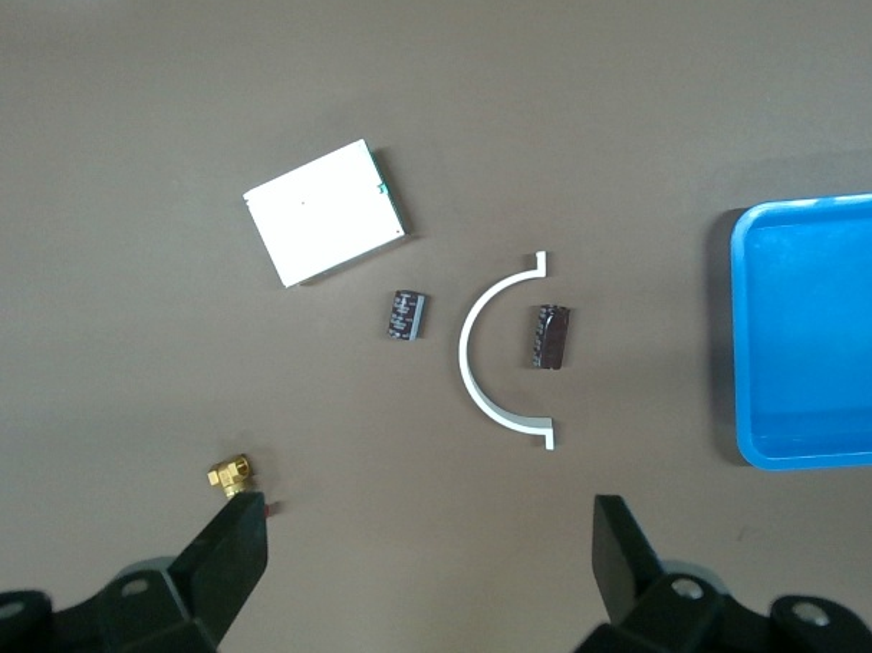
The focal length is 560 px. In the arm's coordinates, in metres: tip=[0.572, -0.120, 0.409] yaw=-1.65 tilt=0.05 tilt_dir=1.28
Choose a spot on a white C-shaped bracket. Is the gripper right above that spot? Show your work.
White C-shaped bracket: pixel (525, 424)
Going straight down, the gripper lands at: (474, 343)
Offset right in the picture ≈ 0.052 m
Offset up in the picture ≈ -0.082 m
Picture right, in the arm's axes = (cos(yaw), sin(yaw)) = (cos(-1.65), sin(-1.65)) = (-0.079, -0.997)
Picture up, in the arm's axes = (-sin(yaw), cos(yaw)) = (0.997, -0.079)
Move = offset right · picture right + offset up · picture up = 0.052 · (-0.079, -0.997) + (-0.082) · (0.997, -0.079) = (-0.086, -0.045) m
New position = tip + move = (0.572, -0.120) + (-0.086, -0.045) = (0.486, -0.165) m
Length of the move = √((-0.086)² + (-0.045)²) = 0.097 m
Lined up (within 0.02 m)? 0.097 ≥ 0.02, so no
